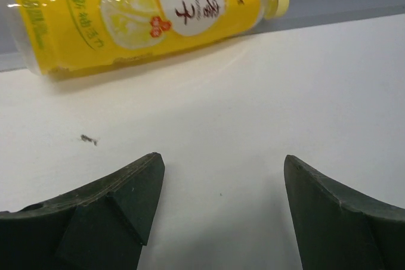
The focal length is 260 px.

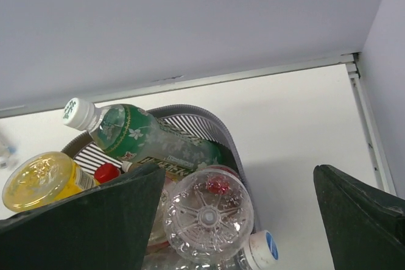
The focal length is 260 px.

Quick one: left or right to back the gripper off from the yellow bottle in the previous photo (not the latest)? right
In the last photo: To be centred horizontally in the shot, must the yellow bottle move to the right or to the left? right
